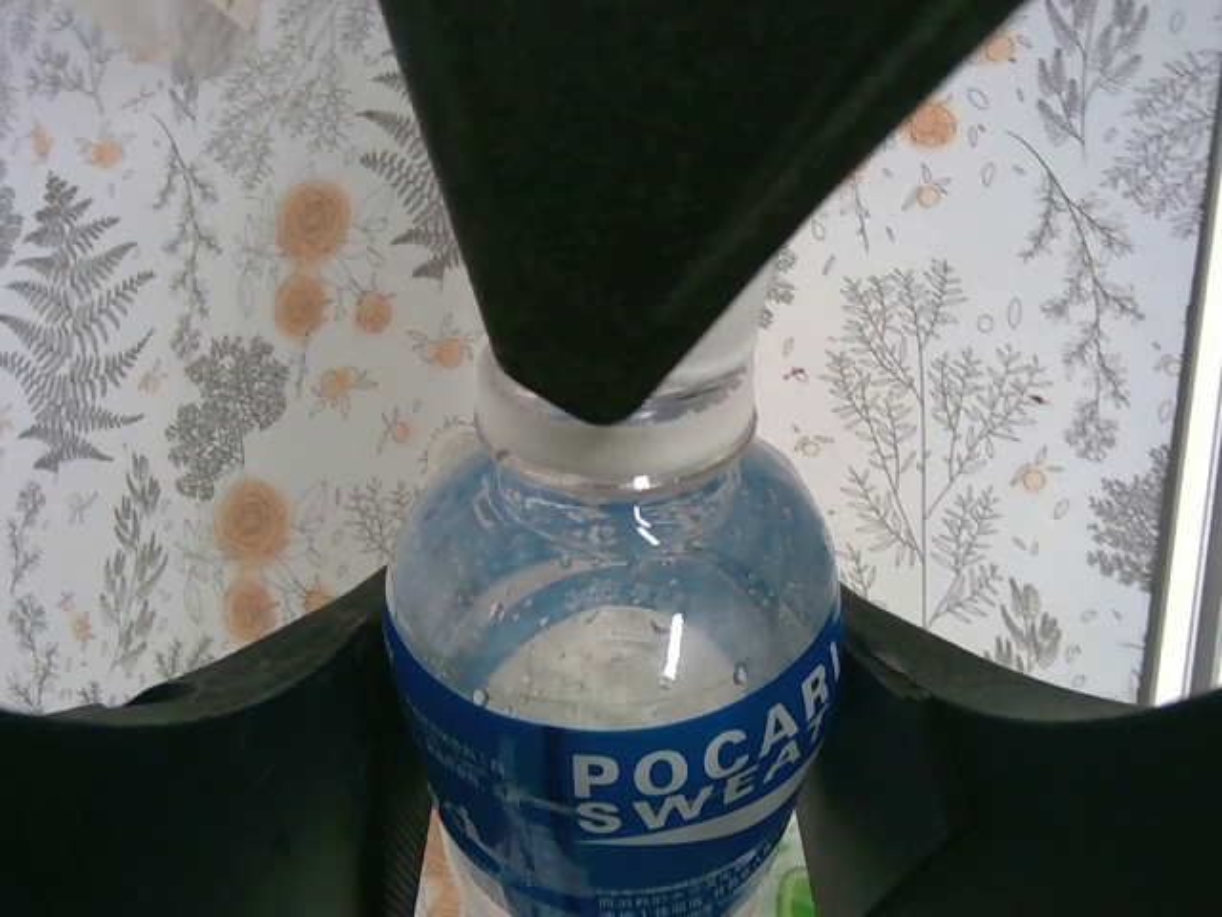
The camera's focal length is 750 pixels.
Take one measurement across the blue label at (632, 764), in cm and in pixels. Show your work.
True span ≈ 4.7 cm
Edge pixels: (427, 768), (808, 761)
Span in pixels = √((808 − 427)² + (768 − 761)²) = 381 px
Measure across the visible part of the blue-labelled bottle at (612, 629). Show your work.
True span ≈ 5.5 cm
Edge pixels: (398, 682), (834, 575)
Span in pixels = √((834 − 398)² + (682 − 575)²) = 449 px
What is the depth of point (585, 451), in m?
0.075
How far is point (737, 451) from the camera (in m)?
0.082
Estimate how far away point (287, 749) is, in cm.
7.2
